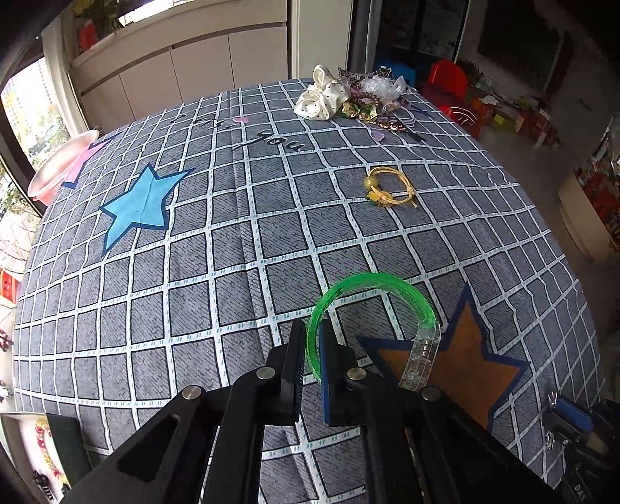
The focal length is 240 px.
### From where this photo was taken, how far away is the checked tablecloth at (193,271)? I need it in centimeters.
Close to 16.8 centimeters.

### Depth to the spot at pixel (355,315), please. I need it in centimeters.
Estimated at 15.6 centimeters.

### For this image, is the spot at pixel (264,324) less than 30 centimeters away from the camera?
Yes

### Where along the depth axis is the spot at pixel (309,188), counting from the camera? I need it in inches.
It's 8.3 inches away.

